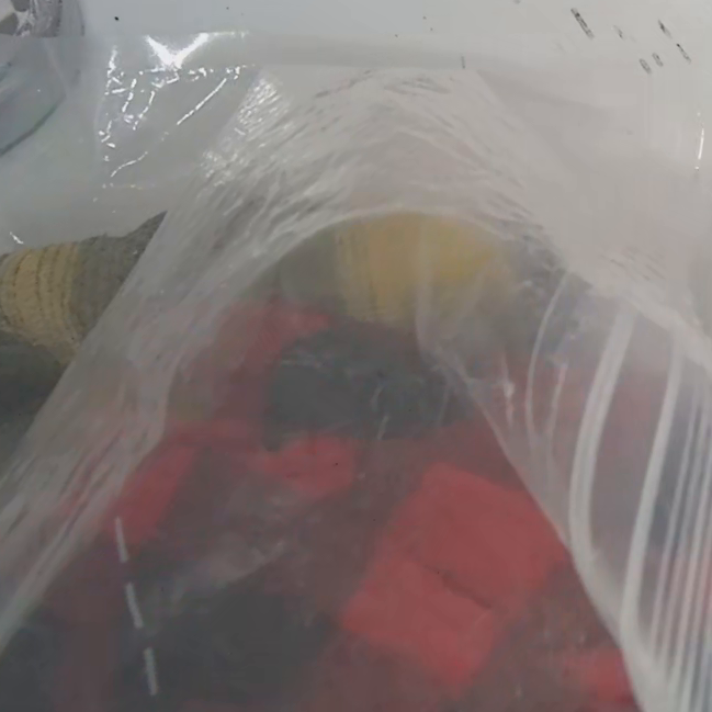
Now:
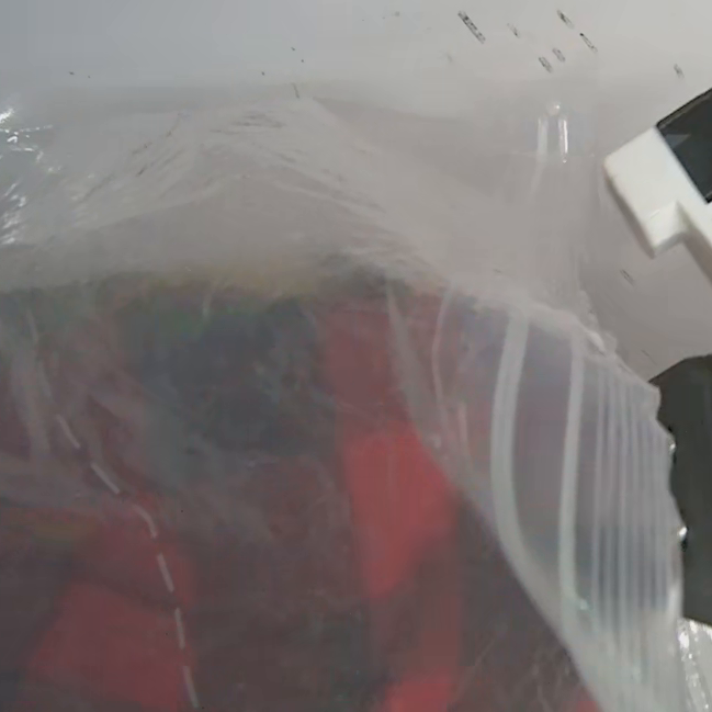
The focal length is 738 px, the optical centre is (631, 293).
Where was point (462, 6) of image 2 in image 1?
[571, 4]
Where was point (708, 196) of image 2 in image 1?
moved
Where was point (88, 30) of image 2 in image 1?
out of view
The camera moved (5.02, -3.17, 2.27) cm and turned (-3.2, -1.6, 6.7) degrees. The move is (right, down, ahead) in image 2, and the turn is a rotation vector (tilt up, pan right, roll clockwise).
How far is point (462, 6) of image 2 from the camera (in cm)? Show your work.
Match in image 1: (571, 4)
Lens distortion: small, but non-square pixels can throw off triangulation
Depth by eye ≈ 41.1 cm
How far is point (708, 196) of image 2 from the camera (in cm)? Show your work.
Match in image 1: it moved, so can't triangulate
Depth by eye ≈ 23.1 cm
